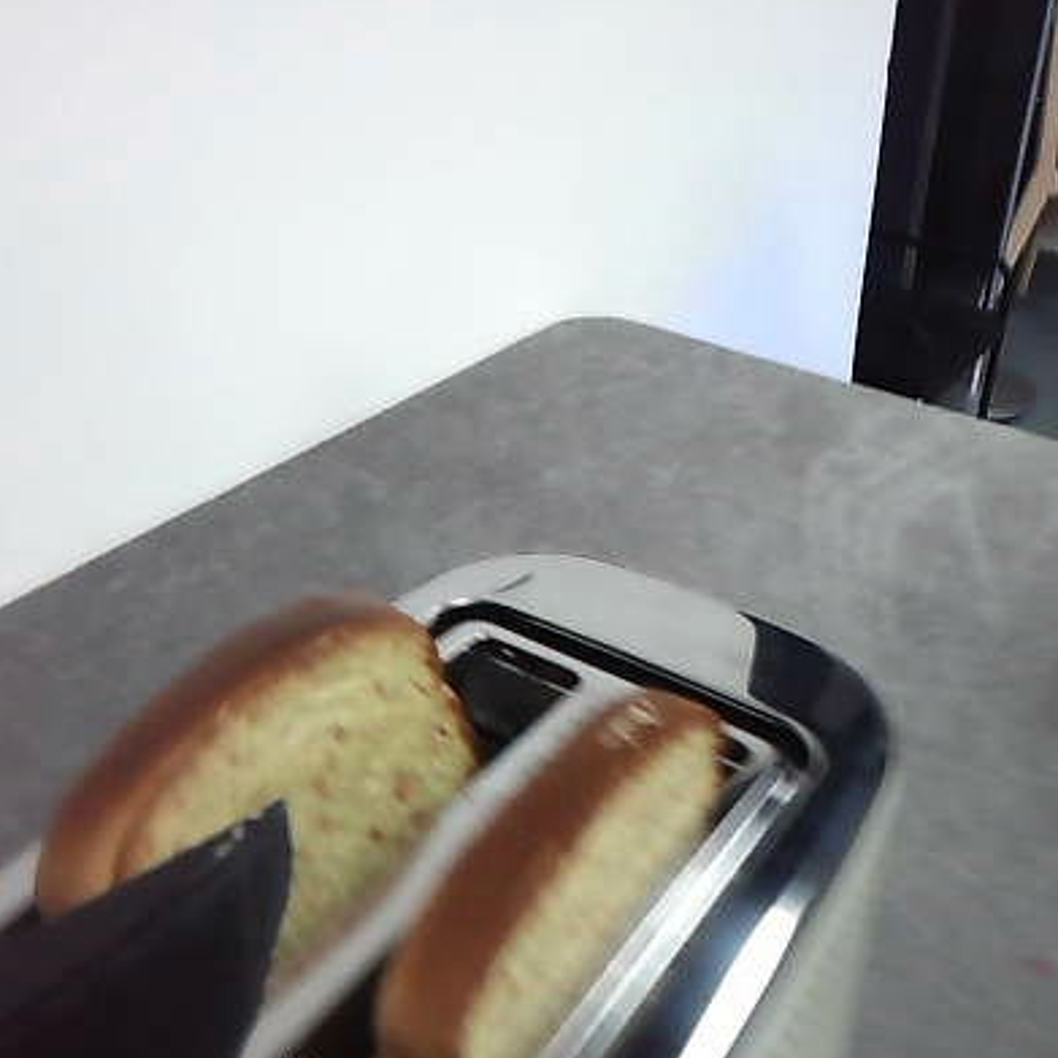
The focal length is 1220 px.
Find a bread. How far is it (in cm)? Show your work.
Pixel: (326, 713)
Opposite edges: (159, 696), (362, 899)
Span in pixels = sqrt((362 - 159)**2 + (899 - 696)**2) = 287 px
Real span ~ 6.5 cm
Distance = focal length * real span / span in pixels = 1220 * 6.5 / 287 = 27.6 cm
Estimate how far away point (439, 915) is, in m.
0.221
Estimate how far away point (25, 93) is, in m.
0.572
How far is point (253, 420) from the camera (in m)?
0.768
